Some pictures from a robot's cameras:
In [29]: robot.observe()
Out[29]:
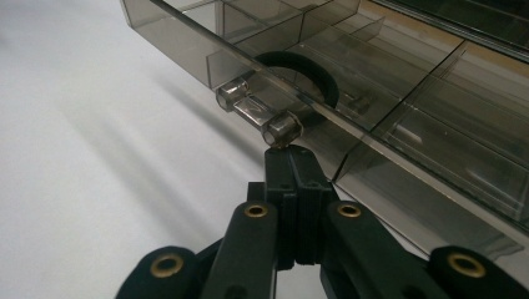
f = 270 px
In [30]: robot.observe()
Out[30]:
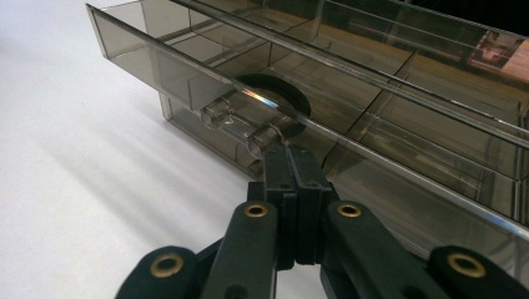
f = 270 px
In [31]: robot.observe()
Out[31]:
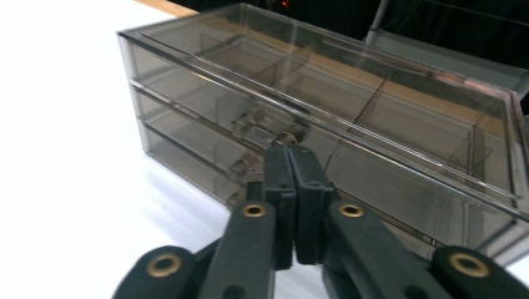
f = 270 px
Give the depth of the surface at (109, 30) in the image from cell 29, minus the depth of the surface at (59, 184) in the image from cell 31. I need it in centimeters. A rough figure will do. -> 8 cm
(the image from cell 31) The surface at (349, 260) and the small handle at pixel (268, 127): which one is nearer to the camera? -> The surface at (349, 260)
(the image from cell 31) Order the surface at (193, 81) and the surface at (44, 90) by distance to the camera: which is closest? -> The surface at (193, 81)
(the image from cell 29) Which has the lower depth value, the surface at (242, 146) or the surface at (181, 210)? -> The surface at (181, 210)
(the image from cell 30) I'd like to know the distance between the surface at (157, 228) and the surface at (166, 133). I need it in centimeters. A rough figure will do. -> 9 cm
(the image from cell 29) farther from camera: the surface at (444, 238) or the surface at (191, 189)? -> The surface at (191, 189)
